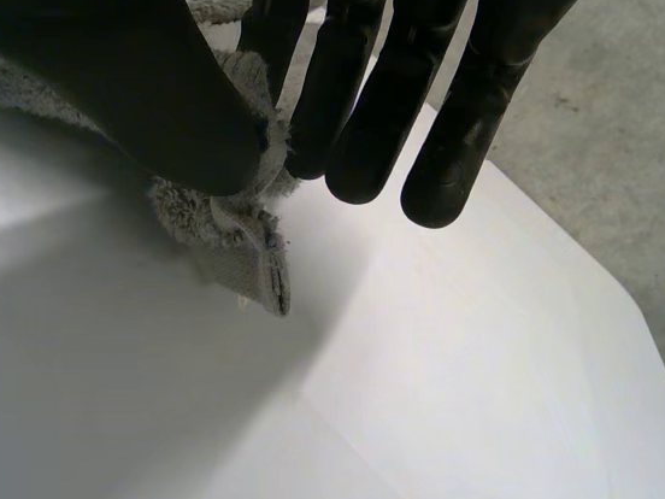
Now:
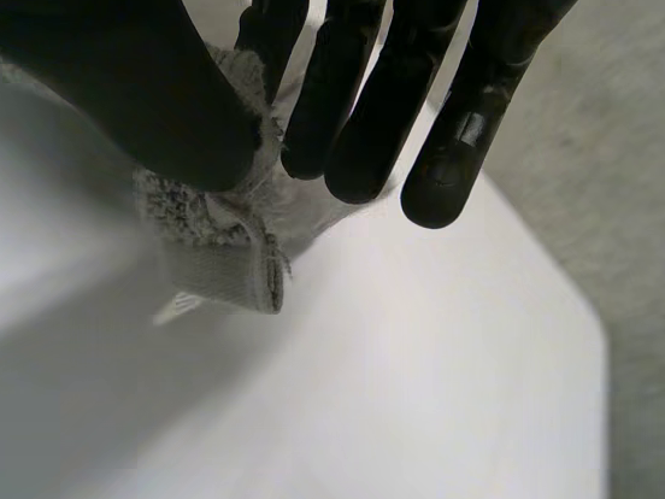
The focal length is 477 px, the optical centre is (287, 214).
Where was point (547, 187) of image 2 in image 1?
[548, 153]
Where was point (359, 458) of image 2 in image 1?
[465, 482]
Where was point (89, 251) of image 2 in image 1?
[18, 205]
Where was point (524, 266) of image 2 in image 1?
[546, 237]
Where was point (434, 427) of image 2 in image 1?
[532, 424]
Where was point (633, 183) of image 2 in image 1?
[640, 134]
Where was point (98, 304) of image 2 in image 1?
[37, 282]
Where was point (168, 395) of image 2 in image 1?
[174, 423]
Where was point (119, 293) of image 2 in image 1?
[74, 266]
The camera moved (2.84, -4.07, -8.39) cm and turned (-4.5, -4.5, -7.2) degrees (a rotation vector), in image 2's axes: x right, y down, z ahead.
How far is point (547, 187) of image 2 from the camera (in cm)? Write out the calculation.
In image 1: (548, 153)
Lens distortion: small
With the camera's turn undone = (548, 153) rotated by (4.5, 4.5, 7.2) degrees = (611, 148)
Shift in x = 611 − 547 = 64 px
Pixels from centre = 611 − 287 = 324 px
Depth = (focal length × move right − pixels from centre × move ahead) ÷ shift = (477 × 2.84 − 324 × (-8.39)) ÷ 64 = (1354.68 − (-2718.36)) ÷ 64 = 4073.04 ÷ 64 = 63.6 cm
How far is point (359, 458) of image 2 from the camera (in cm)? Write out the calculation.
In image 1: (465, 482)
Lens distortion: small
With the camera's turn undone = (465, 482) rotated by (4.5, 4.5, 7.2) degrees = (468, 464)
Shift in x = 468 − 359 = 109 px
Pixels from centre = 468 − 287 = 181 px
Depth = (focal length × move right − pixels from centre × move ahead) ÷ shift = (477 × 2.84 − 181 × (-8.39)) ÷ 109 = (1354.68 − (-1518.59)) ÷ 109 = 2873.27 ÷ 109 = 26.4 cm
